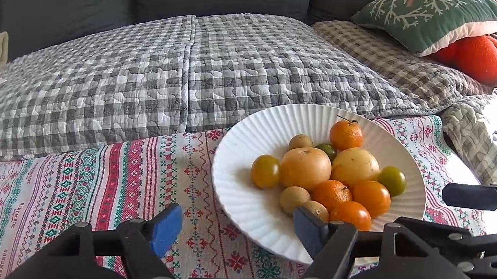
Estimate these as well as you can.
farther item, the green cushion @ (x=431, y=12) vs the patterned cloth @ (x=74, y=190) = green cushion
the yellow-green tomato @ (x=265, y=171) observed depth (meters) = 0.228
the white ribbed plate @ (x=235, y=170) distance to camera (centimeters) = 24.1
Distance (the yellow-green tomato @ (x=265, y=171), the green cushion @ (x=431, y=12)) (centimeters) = 50.5
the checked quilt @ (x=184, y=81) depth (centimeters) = 33.2
